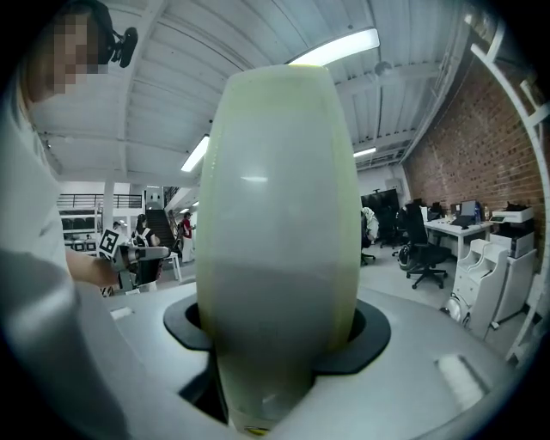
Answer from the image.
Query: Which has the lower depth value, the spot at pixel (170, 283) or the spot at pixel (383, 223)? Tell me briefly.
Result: The spot at pixel (170, 283), it seems.
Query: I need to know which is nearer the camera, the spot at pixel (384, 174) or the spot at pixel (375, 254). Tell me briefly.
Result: I'd say the spot at pixel (375, 254).
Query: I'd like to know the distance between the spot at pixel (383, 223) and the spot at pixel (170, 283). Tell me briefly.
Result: approx 628 centimeters
